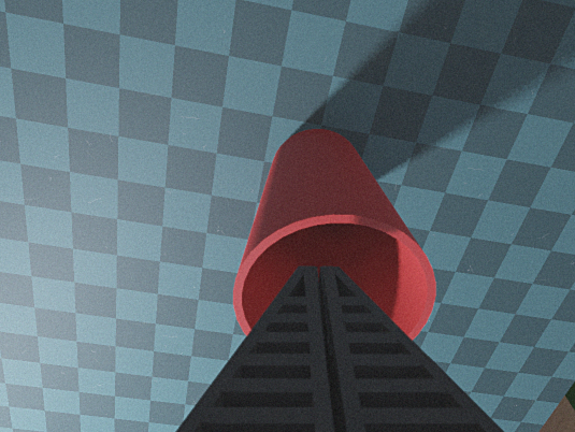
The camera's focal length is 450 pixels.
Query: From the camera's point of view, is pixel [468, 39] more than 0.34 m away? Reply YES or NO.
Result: NO.
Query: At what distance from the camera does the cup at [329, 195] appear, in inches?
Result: 6.2 in.
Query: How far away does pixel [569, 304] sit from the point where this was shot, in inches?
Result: 12.0 in.
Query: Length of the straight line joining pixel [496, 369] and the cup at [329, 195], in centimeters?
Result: 25.5 cm.
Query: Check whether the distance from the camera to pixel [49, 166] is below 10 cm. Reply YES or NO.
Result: NO.
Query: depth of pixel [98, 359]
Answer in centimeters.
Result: 32.8 cm.
